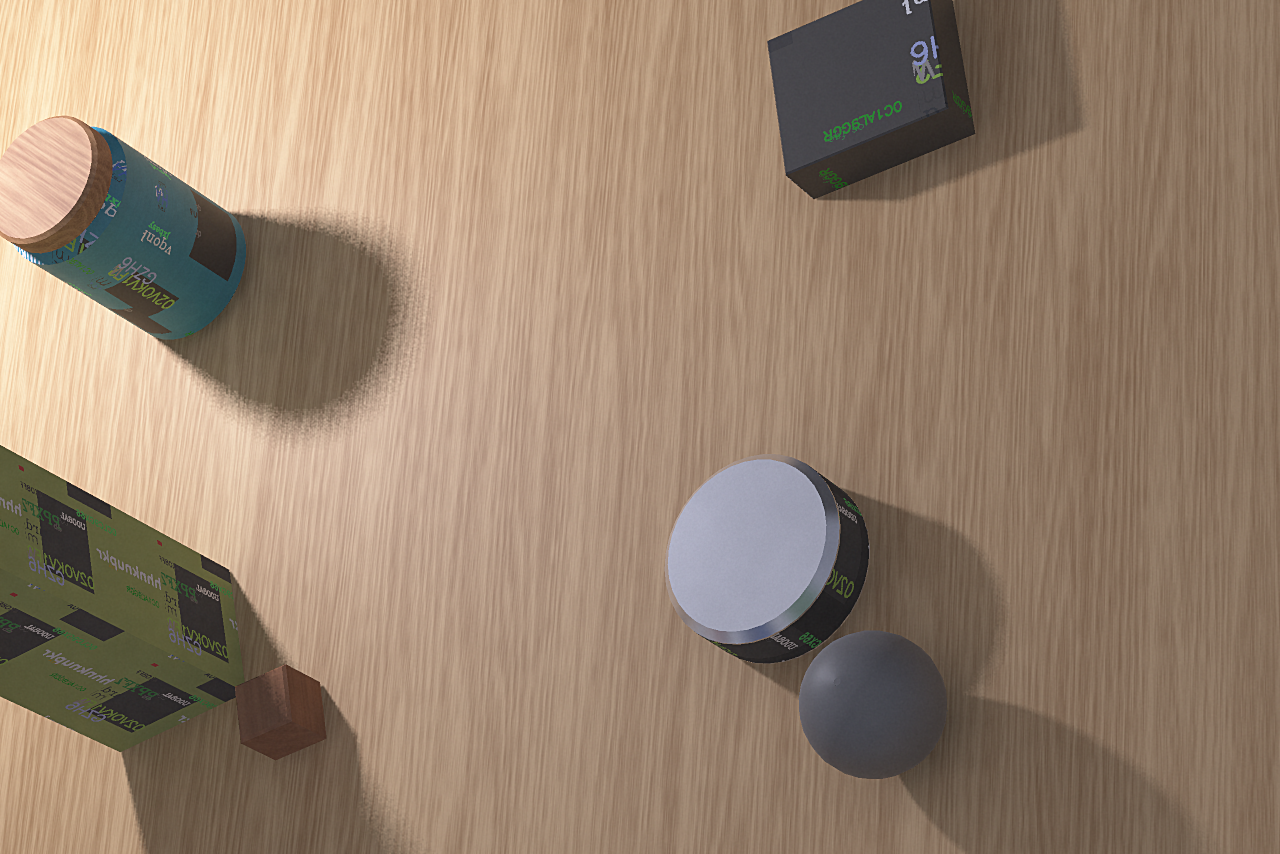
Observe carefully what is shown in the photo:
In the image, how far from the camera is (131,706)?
5.509 ft

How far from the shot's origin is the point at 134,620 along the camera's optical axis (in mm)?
1629

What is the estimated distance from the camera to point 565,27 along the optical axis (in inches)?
68.37

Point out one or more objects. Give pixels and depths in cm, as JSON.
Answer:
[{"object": "block", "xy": [280, 712], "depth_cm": 163.4}, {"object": "can", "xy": [767, 559], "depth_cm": 151.4}]

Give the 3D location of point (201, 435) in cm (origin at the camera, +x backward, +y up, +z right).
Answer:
(-176.5, -0.4, -21.4)

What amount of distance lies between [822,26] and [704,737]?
12.76 inches

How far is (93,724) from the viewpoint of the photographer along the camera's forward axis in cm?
168.7

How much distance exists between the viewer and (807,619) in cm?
150.4

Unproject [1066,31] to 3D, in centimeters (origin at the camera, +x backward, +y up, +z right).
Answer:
(-157.7, 17.2, 18.6)

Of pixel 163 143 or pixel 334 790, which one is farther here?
pixel 163 143

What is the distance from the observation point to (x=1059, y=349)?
1.518 metres

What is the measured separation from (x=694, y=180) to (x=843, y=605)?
0.244 meters

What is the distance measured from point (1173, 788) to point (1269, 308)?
203 millimetres

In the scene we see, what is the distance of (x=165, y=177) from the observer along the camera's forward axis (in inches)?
68.82

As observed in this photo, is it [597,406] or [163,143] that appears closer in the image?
[597,406]

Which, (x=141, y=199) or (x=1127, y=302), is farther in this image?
(x=141, y=199)

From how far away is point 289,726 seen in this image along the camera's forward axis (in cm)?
163.4

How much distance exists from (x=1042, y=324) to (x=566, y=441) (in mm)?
238
